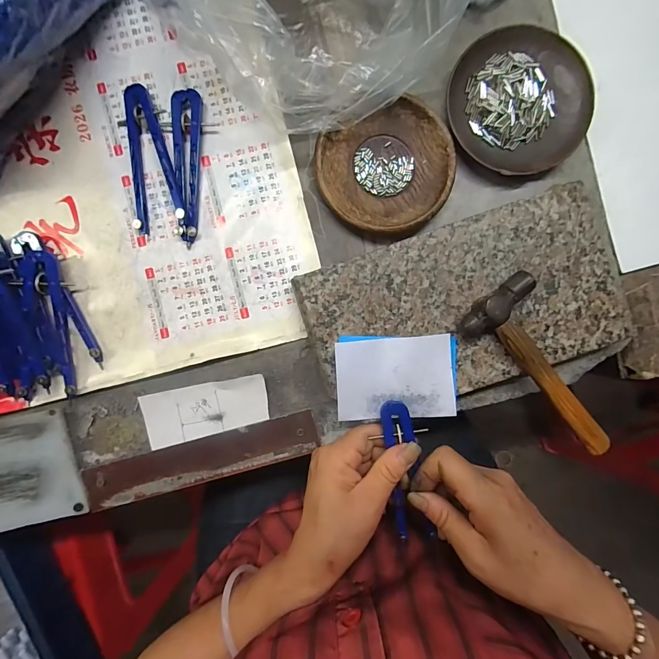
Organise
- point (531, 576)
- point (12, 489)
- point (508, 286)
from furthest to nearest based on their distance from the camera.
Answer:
point (12, 489)
point (508, 286)
point (531, 576)

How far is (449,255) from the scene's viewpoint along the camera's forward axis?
27.5 cm

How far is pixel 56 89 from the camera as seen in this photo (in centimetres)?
29.1

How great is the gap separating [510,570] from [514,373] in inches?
5.30

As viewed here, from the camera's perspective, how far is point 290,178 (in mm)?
297

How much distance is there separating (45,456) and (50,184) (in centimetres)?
23.5

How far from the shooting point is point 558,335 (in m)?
0.28

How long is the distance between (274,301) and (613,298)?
0.28 m

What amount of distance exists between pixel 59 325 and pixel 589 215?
444mm

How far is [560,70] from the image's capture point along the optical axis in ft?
0.95

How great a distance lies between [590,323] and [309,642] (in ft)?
0.99

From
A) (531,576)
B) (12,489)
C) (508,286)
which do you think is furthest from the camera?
(12,489)

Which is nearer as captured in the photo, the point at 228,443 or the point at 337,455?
the point at 337,455

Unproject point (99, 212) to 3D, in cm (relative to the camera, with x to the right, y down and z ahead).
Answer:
(-19.9, -10.2, 29.7)

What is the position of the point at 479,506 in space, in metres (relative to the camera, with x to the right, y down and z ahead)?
(0.098, 0.116, 0.225)

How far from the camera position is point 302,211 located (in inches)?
11.66

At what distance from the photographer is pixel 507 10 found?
0.962ft

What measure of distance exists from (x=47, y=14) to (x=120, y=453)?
33.3 centimetres

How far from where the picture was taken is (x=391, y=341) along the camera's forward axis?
0.27m

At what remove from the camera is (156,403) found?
298mm

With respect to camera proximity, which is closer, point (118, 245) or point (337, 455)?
point (337, 455)

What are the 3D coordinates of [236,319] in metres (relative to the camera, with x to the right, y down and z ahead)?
(-0.080, -0.008, 0.298)
